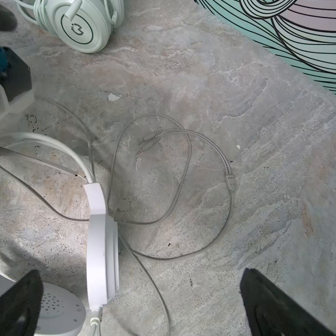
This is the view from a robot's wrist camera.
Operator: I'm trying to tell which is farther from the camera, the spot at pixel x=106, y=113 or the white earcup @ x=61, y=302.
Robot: The spot at pixel x=106, y=113 is more distant.
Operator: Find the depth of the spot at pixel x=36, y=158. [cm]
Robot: Roughly 28.8 cm.
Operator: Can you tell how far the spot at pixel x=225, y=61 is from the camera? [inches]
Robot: 17.6 in or so.
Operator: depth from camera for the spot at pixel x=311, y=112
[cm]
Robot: I'd estimate 47.8 cm.
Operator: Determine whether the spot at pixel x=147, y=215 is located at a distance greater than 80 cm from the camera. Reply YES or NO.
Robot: NO.
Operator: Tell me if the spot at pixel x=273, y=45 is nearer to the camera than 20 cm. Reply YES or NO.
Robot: NO.
